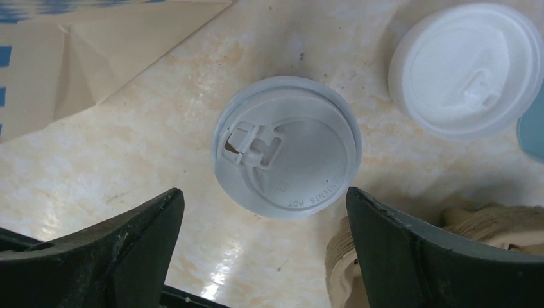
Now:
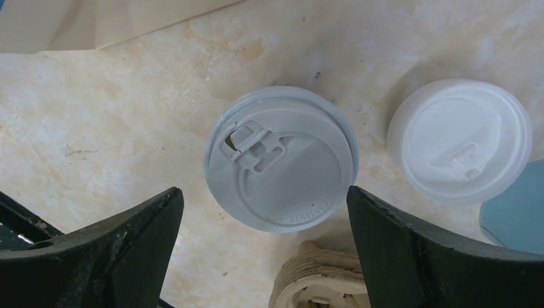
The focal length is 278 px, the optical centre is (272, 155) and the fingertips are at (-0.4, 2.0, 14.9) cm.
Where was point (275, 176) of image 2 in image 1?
[283, 165]
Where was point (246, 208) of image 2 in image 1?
[267, 203]
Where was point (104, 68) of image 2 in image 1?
[112, 117]
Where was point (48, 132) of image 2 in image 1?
[86, 188]
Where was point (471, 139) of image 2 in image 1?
[477, 66]
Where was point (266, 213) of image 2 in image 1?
[287, 202]
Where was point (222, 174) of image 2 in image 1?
[234, 179]
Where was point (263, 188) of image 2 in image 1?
[275, 180]
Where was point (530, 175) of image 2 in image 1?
out of view
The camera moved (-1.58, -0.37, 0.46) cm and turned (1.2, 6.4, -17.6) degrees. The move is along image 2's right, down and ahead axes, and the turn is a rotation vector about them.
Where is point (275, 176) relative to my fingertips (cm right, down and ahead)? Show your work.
Same point in image 1: (283, 165)
Lens distortion: small
Without the rotation = (283, 165) rotated by (-1.2, -6.4, 17.6) degrees = (248, 169)
Shift in x = 248 − 275 = -27 px
Pixels from centre = 248 − 272 = -24 px
Depth = (focal length × move right − pixels from centre × move ahead) ÷ shift = (278 × (-1.58) − (-24) × 0.46) ÷ (-27) = (-439.24 − (-11.04)) ÷ (-27) = -428.2 ÷ (-27) = 15.9 cm
Right of the camera = (x − centre x) × depth ÷ focal length = (275 − 272) × 15.9 ÷ 278 = 0.2 cm
Down from the camera = (y − centre y) × depth ÷ focal length = (176 − 155) × 15.9 ÷ 278 = 1.2 cm
From the fingertips = (right, down, depth) − fingertips = (0.2, 1.2, 15.9) − (-0.4, 2.0, 14.9) = (0.6, -0.8, 1.0) cm
Would closing now pinch that exact spot? maybe
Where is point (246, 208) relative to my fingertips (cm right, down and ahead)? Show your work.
Same point in image 1: (267, 203)
Lens distortion: small
Without the rotation = (267, 203) rotated by (-1.2, -6.4, 17.6) degrees = (221, 201)
Shift in x = 221 − 246 = -25 px
Pixels from centre = 221 − 272 = -51 px
Depth = (focal length × move right − pixels from centre × move ahead) ÷ shift = (278 × (-1.58) − (-51) × 0.46) ÷ (-25) = (-439.24 − (-23.46)) ÷ (-25) = -415.78 ÷ (-25) = 16.6 cm
Right of the camera = (x − centre x) × depth ÷ focal length = (246 − 272) × 16.6 ÷ 278 = -1.6 cm
Down from the camera = (y − centre y) × depth ÷ focal length = (208 − 155) × 16.6 ÷ 278 = 3.2 cm
From the fingertips = (right, down, depth) − fingertips = (-1.6, 3.2, 16.6) − (-0.4, 2.0, 14.9) = (-1.2, 1.2, 1.7) cm
Would closing now pinch that exact spot? no
